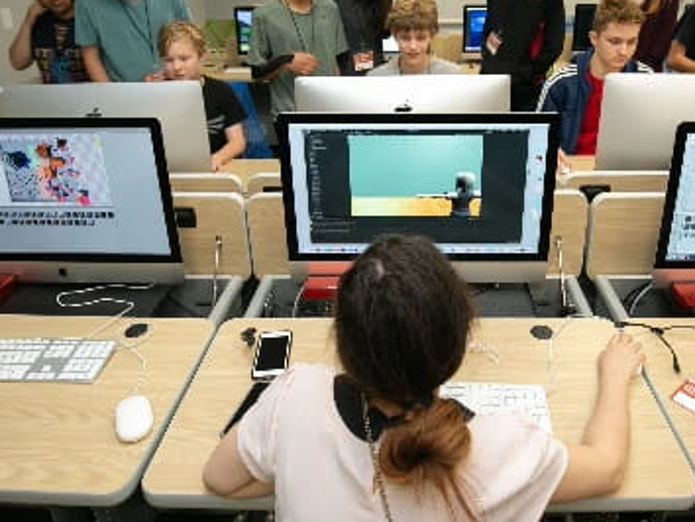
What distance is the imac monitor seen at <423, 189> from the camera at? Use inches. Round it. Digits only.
66
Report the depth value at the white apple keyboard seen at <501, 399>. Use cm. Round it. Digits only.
149
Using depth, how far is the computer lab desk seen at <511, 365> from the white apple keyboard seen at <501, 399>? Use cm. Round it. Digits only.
12
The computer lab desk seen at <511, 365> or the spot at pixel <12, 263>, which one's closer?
computer lab desk seen at <511, 365>
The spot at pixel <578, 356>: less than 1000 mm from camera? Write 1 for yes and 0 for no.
0
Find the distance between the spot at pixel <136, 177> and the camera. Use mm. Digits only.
1711
